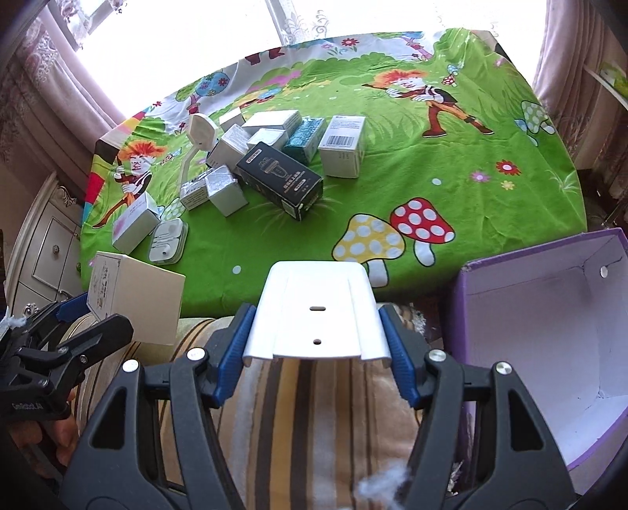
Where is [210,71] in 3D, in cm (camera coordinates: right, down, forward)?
(-34.0, -54.4, 56.3)

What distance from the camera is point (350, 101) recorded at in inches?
13.74

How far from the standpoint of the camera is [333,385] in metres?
0.114

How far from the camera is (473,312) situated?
181 mm

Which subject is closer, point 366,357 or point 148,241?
point 366,357

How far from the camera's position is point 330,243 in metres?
0.224

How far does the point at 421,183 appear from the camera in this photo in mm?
232

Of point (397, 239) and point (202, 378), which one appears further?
point (397, 239)

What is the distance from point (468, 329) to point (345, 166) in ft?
0.634

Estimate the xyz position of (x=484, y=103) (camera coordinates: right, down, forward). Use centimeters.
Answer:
(26.4, -22.3, 26.6)

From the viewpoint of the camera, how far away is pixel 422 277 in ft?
0.625

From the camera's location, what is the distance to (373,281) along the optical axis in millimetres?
198

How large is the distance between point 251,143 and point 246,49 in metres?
0.557

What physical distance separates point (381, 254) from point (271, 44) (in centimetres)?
71.8

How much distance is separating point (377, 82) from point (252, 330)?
1.509ft

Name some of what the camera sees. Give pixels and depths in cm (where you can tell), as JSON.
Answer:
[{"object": "green cartoon tablecloth", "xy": [451, 177], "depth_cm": 22.6}, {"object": "white plastic case", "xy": [316, 314], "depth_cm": 10.4}, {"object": "teal box", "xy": [304, 139], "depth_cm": 26.9}, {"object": "barcode box", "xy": [341, 145], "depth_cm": 22.8}, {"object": "black shaver box", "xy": [280, 180], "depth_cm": 21.7}, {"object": "open purple box", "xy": [550, 337]}]

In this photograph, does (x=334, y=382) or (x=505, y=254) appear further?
(x=505, y=254)

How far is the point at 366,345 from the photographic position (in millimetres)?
89
